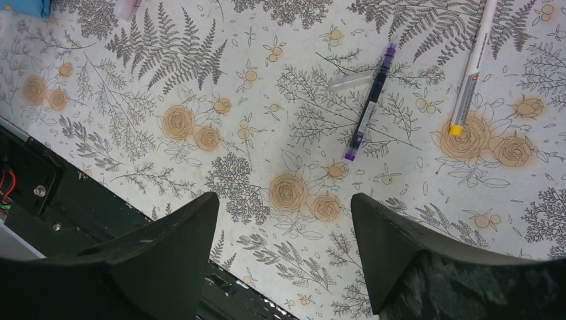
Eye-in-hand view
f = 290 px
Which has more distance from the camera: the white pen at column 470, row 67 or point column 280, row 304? point column 280, row 304
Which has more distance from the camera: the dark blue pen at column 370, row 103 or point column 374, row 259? the dark blue pen at column 370, row 103
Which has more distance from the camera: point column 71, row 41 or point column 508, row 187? point column 71, row 41
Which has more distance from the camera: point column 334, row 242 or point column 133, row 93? point column 133, row 93
